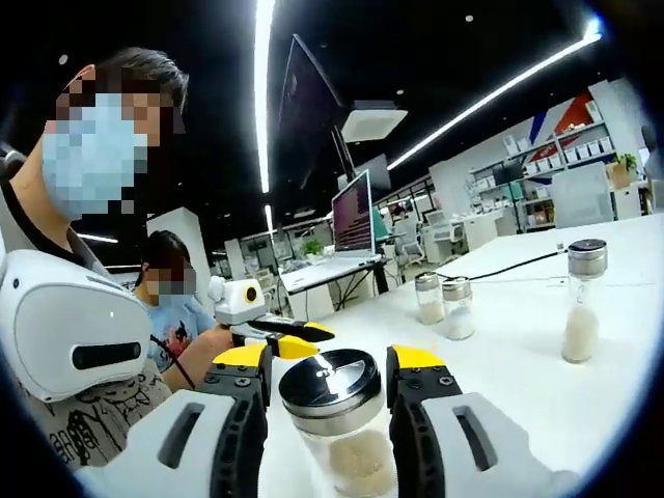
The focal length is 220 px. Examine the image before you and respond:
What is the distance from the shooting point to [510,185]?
254.0cm

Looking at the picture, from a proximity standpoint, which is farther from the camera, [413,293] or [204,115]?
[204,115]

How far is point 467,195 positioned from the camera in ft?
14.446

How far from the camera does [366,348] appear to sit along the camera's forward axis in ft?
1.154

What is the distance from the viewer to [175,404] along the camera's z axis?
0.140ft

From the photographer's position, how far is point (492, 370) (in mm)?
172

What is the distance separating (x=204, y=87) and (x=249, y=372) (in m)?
2.627

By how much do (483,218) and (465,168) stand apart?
94.78 inches

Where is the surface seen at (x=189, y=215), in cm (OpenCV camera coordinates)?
(-333.2, -78.1, 438.4)

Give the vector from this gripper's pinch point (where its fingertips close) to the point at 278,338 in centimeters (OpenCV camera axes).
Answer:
(-7.2, 5.2, 11.2)

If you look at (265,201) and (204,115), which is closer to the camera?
(204,115)

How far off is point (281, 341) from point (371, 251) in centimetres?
39.9

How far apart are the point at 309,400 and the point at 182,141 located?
336.9 cm

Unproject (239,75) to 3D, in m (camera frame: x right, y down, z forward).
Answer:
(-0.931, -1.777, 1.575)

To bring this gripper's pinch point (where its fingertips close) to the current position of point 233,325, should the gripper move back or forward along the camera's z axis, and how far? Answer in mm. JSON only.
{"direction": "forward", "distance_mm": 165}

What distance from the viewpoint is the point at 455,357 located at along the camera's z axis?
0.233 meters

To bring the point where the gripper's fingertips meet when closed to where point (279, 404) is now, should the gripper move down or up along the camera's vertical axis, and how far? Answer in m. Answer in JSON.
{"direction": "down", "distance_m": 0.159}

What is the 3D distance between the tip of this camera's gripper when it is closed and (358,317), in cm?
40.9

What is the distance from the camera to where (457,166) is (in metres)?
4.464

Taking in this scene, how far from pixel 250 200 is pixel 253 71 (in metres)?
3.966

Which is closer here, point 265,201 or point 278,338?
point 278,338

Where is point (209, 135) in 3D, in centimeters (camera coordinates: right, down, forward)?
(-167.5, -156.5, 240.5)

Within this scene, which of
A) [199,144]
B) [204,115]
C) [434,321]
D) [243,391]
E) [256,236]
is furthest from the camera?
[256,236]

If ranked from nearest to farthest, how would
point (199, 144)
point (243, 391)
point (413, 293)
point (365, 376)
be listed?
point (243, 391) → point (365, 376) → point (413, 293) → point (199, 144)

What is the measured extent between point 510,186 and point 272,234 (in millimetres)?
5015

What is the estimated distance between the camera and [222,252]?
198.14 inches

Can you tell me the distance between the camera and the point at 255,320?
31.8cm
